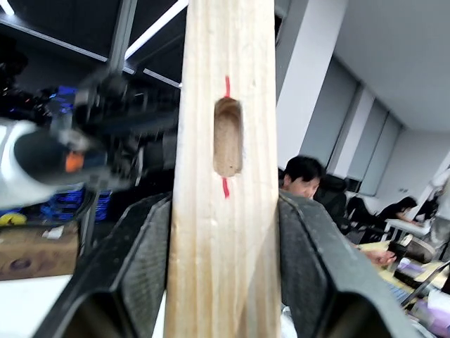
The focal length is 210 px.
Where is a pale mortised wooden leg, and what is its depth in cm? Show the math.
Pixel: (225, 63)
Edges: (175, 169), (276, 169)
Span in pixels = 276 - 175 = 101 px
True span ≈ 4.0 cm
Distance = focal length · true span / span in pixels = 210 · 4.0 / 101 = 8.3 cm
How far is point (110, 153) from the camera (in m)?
0.14
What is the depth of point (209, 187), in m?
0.08
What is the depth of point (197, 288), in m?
0.07
